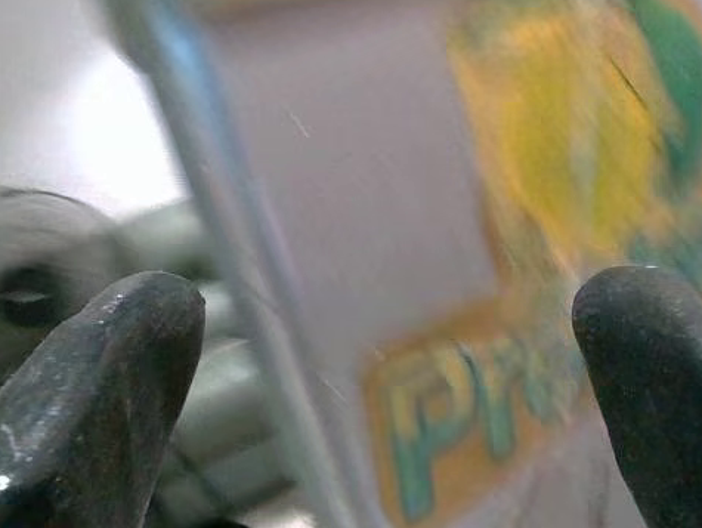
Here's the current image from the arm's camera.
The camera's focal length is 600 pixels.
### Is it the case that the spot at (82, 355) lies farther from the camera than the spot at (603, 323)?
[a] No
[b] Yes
a

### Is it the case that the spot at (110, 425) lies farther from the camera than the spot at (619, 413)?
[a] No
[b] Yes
a

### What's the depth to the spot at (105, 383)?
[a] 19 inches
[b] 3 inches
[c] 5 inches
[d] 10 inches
b

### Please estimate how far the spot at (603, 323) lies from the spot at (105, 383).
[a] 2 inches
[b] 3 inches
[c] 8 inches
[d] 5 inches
b

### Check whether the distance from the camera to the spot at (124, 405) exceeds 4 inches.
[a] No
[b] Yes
a

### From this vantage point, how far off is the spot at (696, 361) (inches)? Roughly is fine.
3 inches

